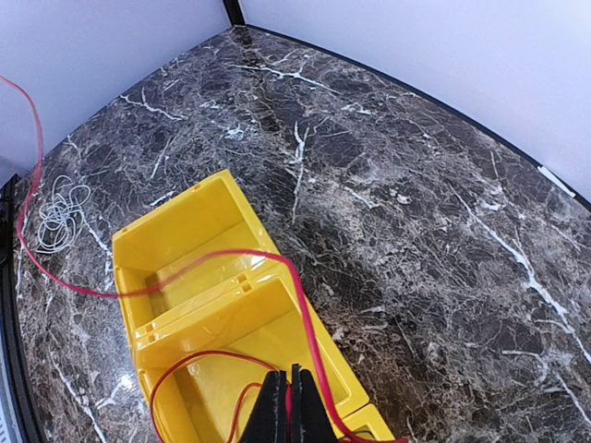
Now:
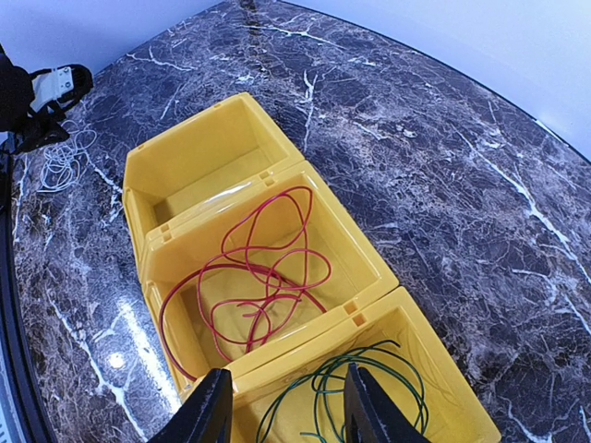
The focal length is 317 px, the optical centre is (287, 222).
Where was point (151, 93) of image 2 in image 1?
[143, 146]
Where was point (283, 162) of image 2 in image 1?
[260, 265]
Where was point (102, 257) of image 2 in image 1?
[99, 327]
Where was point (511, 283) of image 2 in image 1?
[499, 366]
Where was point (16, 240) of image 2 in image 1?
[19, 296]
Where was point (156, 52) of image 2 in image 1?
[148, 95]
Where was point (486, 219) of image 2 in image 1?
[479, 297]
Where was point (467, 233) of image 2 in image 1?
[458, 315]
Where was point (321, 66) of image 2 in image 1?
[313, 117]
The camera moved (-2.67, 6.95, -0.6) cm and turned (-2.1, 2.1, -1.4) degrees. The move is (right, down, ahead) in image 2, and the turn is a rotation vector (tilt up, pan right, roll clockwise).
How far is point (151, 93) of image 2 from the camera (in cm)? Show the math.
Same point in image 1: (143, 146)
Lens distortion: too large to triangulate
Depth ≈ 48.8 cm
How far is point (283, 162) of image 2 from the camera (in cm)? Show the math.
Same point in image 1: (260, 265)
Lens distortion: small
With the camera's turn undone = (260, 265) rotated by (2.1, -2.1, 1.4) degrees = (247, 253)
Disparity in y = 253 - 162 = 91 px
Pixels from centre = 253 - 222 = 31 px
Depth = (focal length · move down - pixels from centre · move ahead) / disparity = (317 · 6.95 - 31 · (-0.6)) / 91 = (2203.15 - (-18.6)) / 91 = 2221.75 / 91 = 24.4 cm
